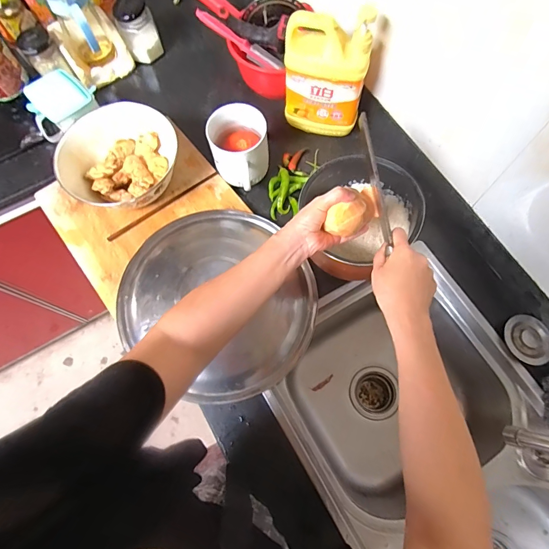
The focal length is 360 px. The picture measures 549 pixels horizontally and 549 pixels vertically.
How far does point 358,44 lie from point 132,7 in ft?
1.618

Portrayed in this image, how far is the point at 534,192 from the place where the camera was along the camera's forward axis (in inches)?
19.97

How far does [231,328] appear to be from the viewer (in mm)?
417

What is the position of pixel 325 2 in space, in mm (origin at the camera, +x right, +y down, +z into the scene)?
(100, -522, 698)

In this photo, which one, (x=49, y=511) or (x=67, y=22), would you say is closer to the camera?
(x=49, y=511)

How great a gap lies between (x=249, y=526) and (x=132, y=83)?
0.913 meters

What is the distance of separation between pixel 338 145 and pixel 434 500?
2.167 feet

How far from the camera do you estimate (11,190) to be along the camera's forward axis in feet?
2.490

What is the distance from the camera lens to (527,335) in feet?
1.979

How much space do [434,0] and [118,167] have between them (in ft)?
1.931

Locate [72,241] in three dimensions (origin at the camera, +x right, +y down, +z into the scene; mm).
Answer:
(-387, -64, 707)

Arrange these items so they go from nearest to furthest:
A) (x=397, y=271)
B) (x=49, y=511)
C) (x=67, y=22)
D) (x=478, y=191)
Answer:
(x=49, y=511) → (x=397, y=271) → (x=478, y=191) → (x=67, y=22)

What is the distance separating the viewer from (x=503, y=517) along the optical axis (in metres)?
0.645

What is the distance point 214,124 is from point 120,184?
21.5 cm

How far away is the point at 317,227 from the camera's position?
1.565ft

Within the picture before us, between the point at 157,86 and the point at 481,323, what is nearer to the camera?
the point at 481,323

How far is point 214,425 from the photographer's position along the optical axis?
0.590 m

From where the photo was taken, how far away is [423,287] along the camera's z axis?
40.3 centimetres

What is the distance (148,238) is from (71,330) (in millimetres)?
947

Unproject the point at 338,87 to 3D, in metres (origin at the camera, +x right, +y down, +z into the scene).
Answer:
(0.116, -0.334, 0.644)

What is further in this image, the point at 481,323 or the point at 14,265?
the point at 14,265

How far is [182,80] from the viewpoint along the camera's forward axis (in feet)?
2.960

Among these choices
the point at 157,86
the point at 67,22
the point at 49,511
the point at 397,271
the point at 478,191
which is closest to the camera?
the point at 49,511
